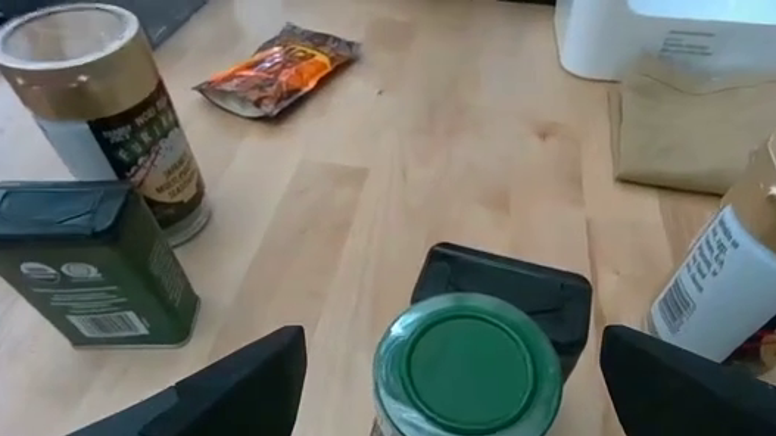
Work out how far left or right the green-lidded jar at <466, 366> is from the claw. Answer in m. For the green-lidded jar at <466, 366>: 0.004 metres right.
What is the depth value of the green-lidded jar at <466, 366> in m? The camera is 0.113 metres from the green-lidded jar at <466, 366>.
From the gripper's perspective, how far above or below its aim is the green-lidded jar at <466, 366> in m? Go 0.005 metres down.
